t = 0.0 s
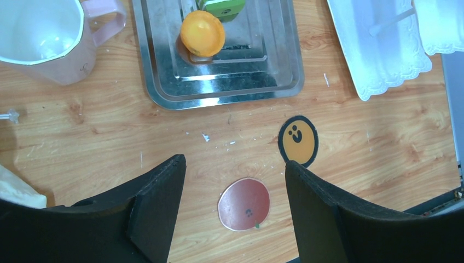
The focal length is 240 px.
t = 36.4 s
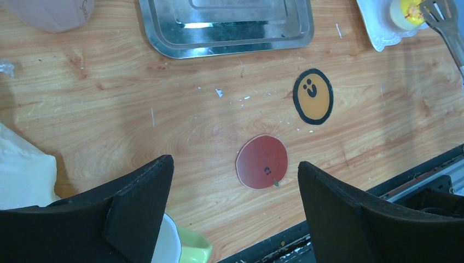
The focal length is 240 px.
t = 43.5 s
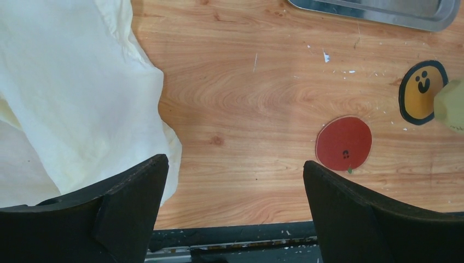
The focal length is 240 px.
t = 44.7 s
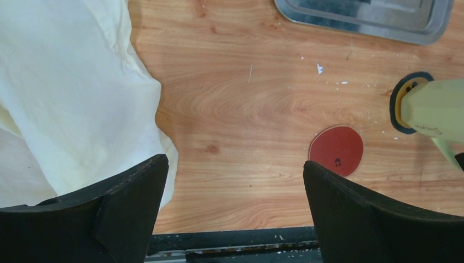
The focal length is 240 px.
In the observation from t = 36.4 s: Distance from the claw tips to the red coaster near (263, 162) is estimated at 8.1 in.
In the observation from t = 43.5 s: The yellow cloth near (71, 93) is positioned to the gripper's left.
